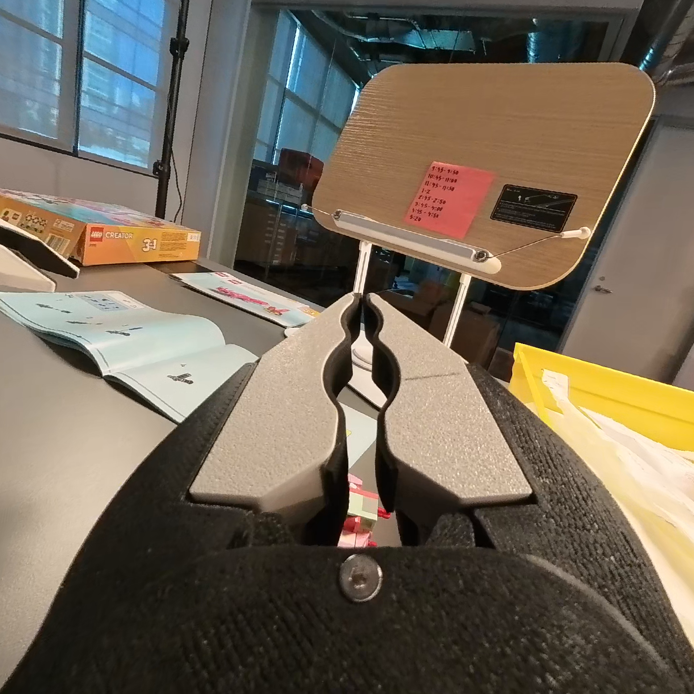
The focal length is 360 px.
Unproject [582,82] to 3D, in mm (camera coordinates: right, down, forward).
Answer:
(232, -261, 329)

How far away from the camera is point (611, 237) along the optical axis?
127.36 inches

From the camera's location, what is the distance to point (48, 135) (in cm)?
256.7

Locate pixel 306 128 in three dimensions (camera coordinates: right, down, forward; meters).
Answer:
(-0.545, -2.947, 4.706)

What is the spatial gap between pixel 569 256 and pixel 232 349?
339mm

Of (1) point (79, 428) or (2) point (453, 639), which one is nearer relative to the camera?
(2) point (453, 639)

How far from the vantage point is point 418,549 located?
54mm

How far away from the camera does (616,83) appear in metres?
0.31

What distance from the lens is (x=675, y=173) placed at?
9.623 ft

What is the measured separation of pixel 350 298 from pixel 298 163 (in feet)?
14.75

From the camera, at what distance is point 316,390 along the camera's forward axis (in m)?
0.09

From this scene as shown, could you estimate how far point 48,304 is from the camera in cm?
37.8

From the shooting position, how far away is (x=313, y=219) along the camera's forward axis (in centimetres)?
446.0

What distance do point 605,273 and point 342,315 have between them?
409.8 cm

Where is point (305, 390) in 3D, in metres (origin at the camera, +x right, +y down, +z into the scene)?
(-0.010, 0.010, 0.089)

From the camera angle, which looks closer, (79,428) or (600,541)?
(600,541)

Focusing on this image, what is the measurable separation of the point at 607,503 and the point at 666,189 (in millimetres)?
4289

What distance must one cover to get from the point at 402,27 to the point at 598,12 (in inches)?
70.62

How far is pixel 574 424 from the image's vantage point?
21.7 centimetres

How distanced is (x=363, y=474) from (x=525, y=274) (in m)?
0.23
